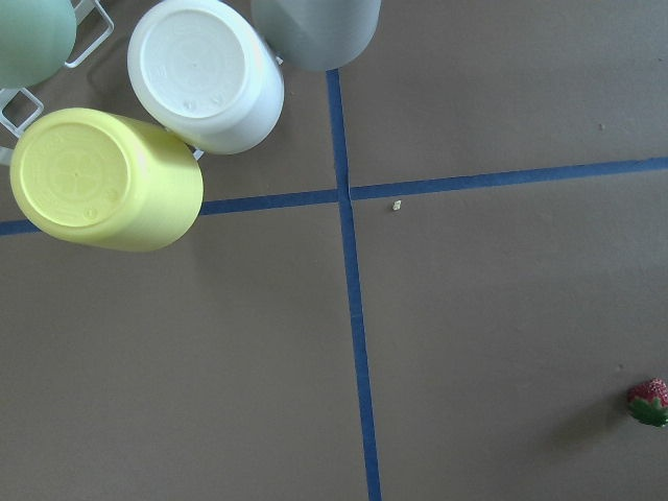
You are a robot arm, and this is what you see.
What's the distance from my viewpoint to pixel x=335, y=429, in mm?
roughly 372 mm

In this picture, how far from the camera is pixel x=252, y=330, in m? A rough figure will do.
roughly 0.36 m

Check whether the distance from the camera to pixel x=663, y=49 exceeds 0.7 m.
no

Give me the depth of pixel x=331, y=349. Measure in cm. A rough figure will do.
roughly 37 cm

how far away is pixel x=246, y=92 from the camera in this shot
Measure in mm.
roughly 208 mm

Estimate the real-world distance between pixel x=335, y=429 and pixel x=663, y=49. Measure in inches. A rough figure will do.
roughly 15 in

